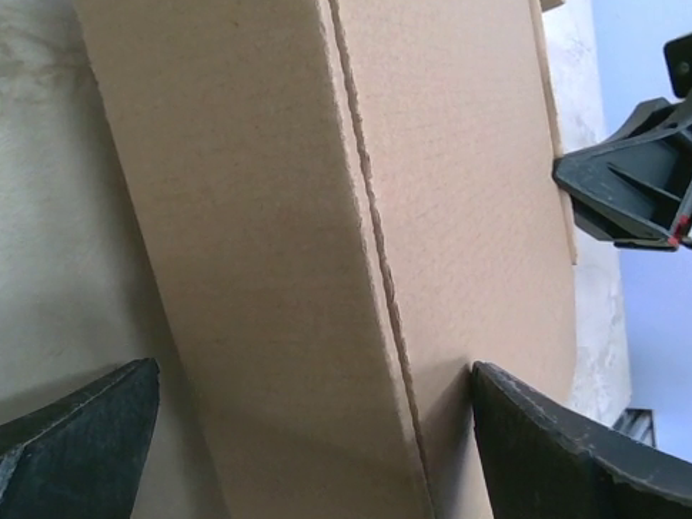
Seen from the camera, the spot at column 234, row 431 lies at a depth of 0.138 m.
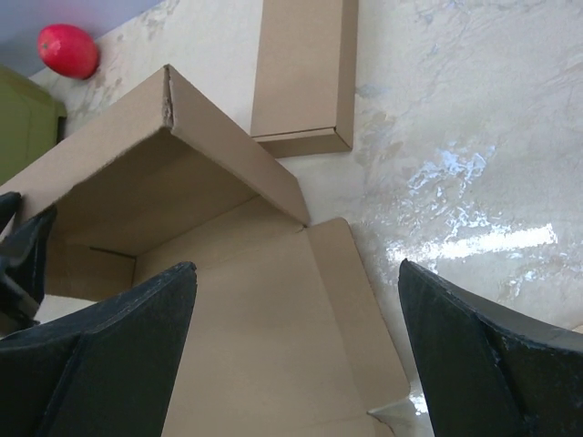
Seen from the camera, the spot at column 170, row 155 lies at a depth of 0.283 m.
